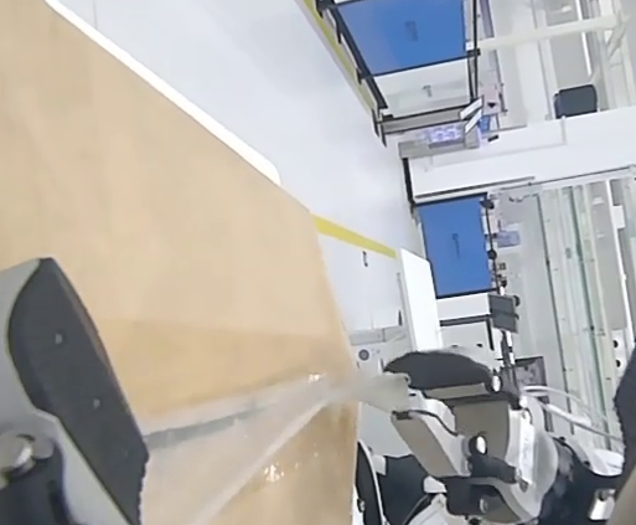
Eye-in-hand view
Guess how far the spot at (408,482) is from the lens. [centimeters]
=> 214.9
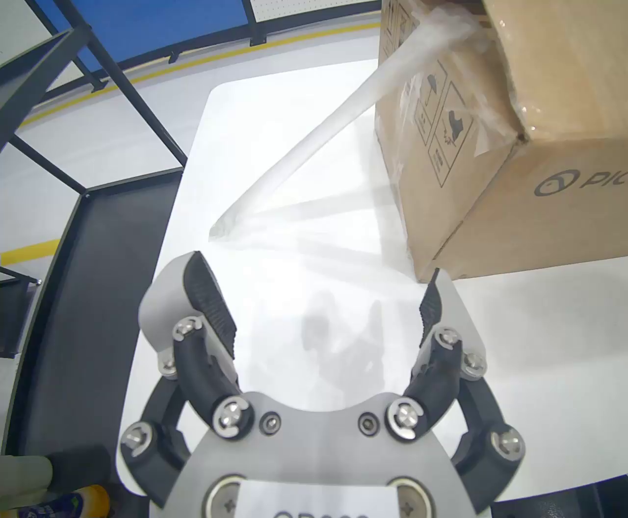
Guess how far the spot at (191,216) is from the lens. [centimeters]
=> 30.3
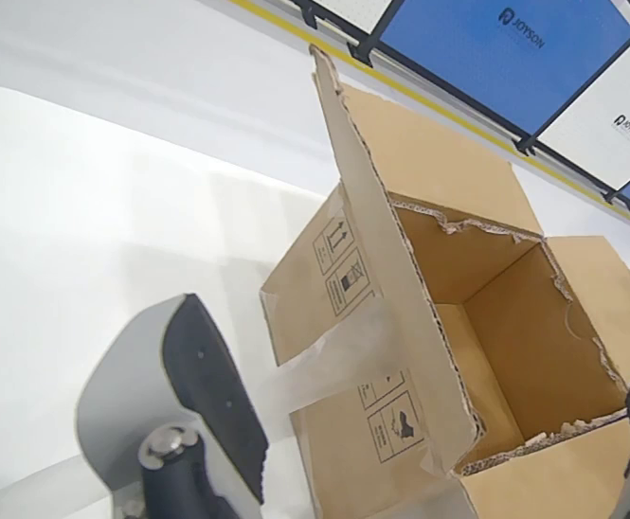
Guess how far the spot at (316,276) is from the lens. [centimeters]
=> 37.7
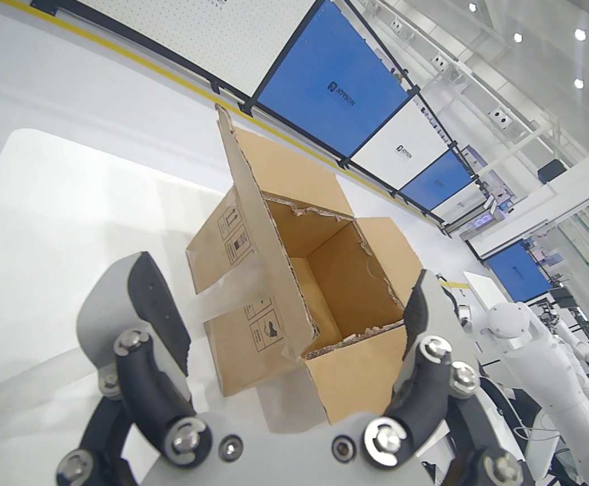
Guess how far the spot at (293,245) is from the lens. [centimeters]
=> 53.3
